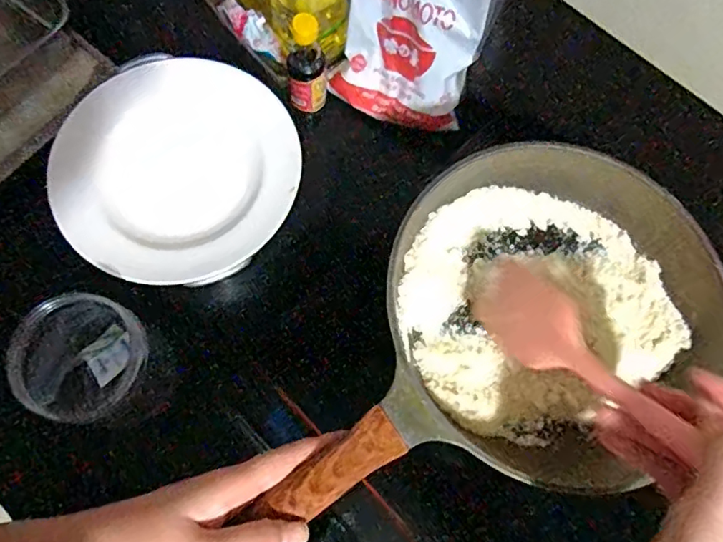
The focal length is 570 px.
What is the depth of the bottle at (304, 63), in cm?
59.6
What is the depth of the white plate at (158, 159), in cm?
51.0
